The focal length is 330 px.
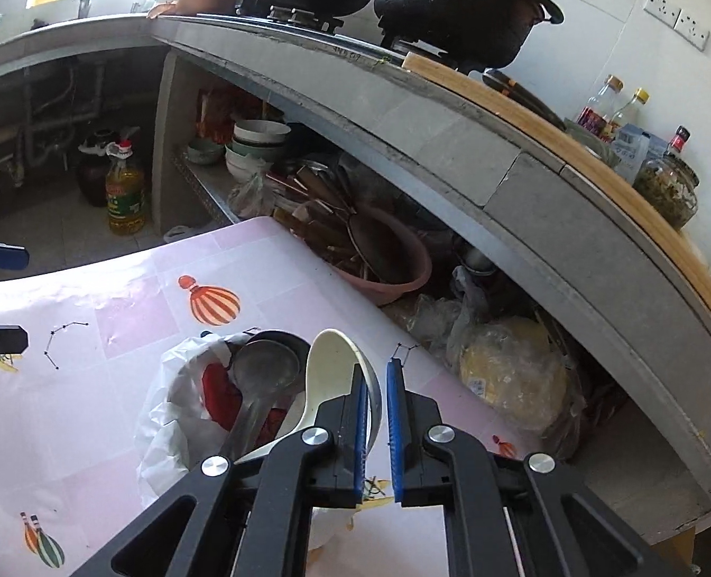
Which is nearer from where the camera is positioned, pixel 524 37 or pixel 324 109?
pixel 324 109

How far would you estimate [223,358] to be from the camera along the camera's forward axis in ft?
0.520

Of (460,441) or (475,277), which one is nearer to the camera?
(460,441)

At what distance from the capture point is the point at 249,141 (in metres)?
0.693

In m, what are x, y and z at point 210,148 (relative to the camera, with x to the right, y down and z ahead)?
(-0.402, -0.385, 0.772)

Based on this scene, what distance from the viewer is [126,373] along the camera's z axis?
0.263 m

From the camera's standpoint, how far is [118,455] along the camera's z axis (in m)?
0.206

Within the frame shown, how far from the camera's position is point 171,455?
0.107 meters

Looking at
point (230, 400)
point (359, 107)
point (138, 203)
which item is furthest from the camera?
point (138, 203)

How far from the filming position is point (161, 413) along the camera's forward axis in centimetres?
11.8

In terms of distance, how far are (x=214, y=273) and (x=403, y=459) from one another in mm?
385

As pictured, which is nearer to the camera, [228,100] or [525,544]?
[525,544]

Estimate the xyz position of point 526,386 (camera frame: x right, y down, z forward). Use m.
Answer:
(0.230, 0.133, 0.382)

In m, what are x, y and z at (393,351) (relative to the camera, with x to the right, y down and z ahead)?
(0.047, 0.079, 0.400)

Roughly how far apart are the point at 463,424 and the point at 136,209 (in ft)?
3.917

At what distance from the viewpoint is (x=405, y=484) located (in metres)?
0.066

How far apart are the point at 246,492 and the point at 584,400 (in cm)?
58.1

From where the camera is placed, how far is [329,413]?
9.4 cm

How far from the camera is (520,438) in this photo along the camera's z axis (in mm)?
367

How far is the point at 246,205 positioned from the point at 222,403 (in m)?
0.603

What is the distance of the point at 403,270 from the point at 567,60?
0.637 meters

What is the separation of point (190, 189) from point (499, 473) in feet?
3.864

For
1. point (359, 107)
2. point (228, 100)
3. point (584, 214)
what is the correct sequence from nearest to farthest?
point (584, 214)
point (359, 107)
point (228, 100)
